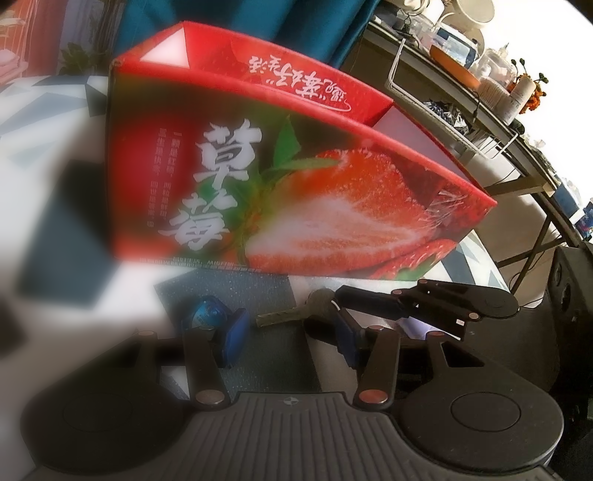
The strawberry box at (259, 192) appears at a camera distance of 14.6 cm.
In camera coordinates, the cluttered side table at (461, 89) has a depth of 46.7 cm.
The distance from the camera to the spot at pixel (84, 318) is 12.7 cm.
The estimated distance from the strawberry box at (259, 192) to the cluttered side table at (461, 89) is 62.2 cm.
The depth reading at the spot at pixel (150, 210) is 13.6 cm.
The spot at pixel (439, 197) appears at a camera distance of 18.2 cm.
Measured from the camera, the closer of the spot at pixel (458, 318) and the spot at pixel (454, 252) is the spot at pixel (458, 318).
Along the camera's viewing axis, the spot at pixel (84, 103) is 25.2 cm out.
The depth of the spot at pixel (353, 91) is 32.0 cm.
